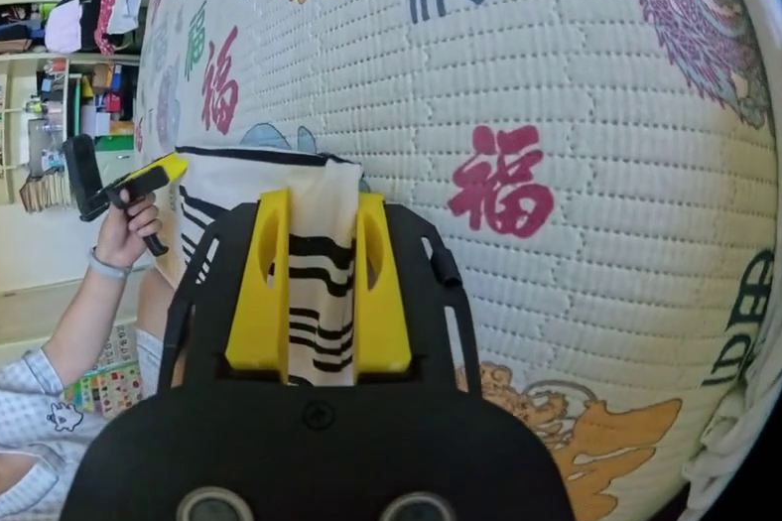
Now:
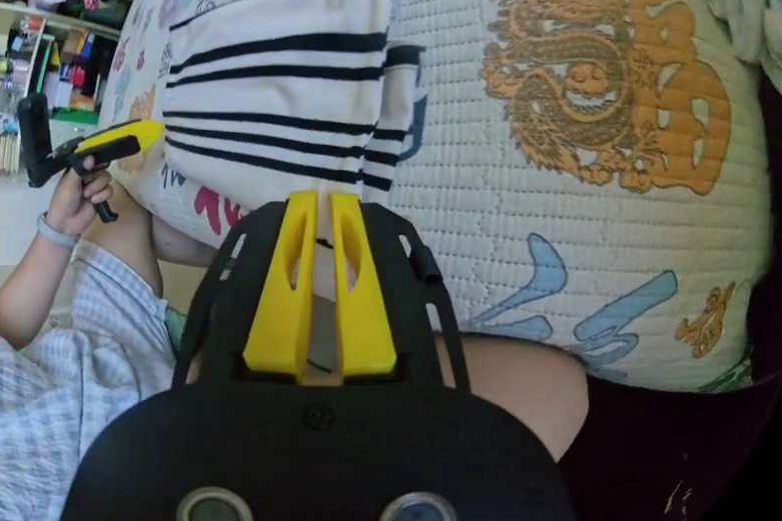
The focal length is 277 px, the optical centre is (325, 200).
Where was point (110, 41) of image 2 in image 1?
[137, 66]
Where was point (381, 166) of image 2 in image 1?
hidden
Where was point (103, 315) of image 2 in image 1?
hidden
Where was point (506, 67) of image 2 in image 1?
hidden
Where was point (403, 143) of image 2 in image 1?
hidden
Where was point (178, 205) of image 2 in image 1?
hidden
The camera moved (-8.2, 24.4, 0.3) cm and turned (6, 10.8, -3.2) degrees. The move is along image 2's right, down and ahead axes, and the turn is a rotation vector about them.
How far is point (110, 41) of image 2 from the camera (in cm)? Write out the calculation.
Match in image 1: (137, 66)
Lens distortion: too large to triangulate
Depth by eye ≈ 149.3 cm
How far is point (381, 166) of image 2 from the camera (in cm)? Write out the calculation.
Match in image 1: hidden, so can't triangulate
Depth by eye ≈ 16.6 cm
